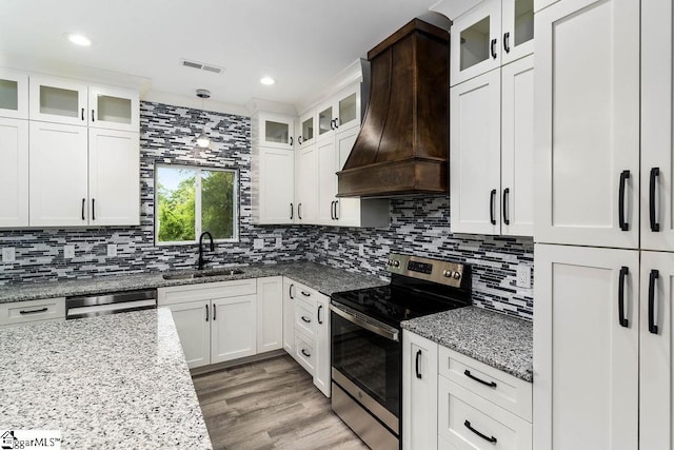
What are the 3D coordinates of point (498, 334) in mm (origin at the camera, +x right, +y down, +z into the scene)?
(800, 542, 1686)

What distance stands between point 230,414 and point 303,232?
2.18 metres

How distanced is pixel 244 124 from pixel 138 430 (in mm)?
3433

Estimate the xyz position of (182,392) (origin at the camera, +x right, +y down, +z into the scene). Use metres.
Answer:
(-0.50, 0.54, 1.09)

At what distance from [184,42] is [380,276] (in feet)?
7.73

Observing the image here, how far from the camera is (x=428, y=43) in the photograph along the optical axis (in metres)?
2.12

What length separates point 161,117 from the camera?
3.42 m

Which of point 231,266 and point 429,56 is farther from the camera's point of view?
point 231,266

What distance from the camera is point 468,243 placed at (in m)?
2.23

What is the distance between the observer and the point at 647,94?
3.27 ft

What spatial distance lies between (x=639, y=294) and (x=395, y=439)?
1471 millimetres

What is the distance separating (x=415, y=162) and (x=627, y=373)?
129cm

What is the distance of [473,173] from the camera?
1.88 meters

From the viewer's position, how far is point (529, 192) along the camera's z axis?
1.61m

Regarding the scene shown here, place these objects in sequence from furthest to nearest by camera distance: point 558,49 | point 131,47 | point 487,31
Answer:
point 131,47 → point 487,31 → point 558,49

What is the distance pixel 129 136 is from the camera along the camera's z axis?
3.03 meters

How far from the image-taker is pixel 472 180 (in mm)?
1888

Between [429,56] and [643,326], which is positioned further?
[429,56]

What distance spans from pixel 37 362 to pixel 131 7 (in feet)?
6.24

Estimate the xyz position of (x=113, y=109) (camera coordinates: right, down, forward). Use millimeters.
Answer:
(-1997, -1034, 3041)

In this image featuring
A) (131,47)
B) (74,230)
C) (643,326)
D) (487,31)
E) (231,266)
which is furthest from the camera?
(231,266)

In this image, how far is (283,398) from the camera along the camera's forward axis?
2.75 meters

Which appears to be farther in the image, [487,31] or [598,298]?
[487,31]
